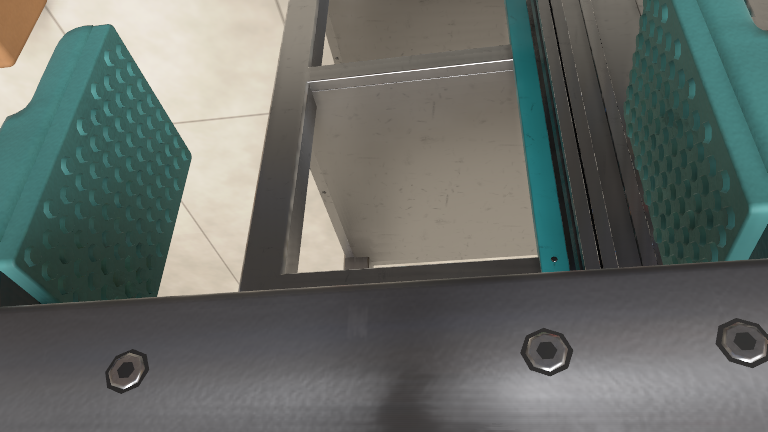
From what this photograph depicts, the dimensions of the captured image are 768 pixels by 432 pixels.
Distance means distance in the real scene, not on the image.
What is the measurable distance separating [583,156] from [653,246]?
0.09m

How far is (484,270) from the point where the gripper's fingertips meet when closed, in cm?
41.7

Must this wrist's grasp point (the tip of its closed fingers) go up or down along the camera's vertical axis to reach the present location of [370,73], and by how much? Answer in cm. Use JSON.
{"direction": "up", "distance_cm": 12.2}

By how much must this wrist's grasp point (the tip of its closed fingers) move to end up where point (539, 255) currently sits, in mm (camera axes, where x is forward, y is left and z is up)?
(398, -125, -60)

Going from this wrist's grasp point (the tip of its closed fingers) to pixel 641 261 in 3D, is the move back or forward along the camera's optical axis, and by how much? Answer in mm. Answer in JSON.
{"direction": "forward", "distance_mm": 380}

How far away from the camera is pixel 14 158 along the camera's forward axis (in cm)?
10.1

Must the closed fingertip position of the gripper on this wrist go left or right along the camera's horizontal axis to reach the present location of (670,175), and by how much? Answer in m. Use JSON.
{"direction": "right", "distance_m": 0.047}

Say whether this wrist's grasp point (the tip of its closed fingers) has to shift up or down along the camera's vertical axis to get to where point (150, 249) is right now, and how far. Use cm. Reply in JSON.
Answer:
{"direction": "down", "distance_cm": 3.5}

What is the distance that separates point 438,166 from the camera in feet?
2.65

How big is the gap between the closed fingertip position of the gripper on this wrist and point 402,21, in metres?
0.86

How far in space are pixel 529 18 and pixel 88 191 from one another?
2.145 ft

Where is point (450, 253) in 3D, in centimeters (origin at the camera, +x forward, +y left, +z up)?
(97.0, -9.9, -5.6)

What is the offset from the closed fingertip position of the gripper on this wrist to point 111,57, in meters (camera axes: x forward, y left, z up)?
(-0.011, 0.049, 0.000)

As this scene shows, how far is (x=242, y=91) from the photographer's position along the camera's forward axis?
1.61m

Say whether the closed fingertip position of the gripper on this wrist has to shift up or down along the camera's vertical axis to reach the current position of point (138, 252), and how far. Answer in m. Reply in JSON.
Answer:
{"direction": "down", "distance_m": 0.035}

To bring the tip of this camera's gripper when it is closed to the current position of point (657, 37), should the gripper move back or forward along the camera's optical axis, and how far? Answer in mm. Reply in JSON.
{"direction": "back", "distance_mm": 23}

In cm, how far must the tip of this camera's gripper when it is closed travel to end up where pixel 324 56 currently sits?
143.0

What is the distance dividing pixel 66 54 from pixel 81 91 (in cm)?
1.1

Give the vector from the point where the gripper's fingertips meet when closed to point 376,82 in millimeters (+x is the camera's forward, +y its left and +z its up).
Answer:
(569, 8, 114)

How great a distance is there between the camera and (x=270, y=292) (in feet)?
0.24
